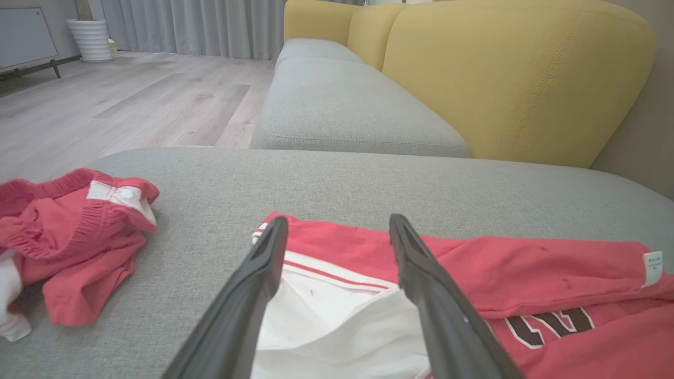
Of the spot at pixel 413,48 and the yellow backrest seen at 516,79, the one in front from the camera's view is the yellow backrest seen at 516,79.
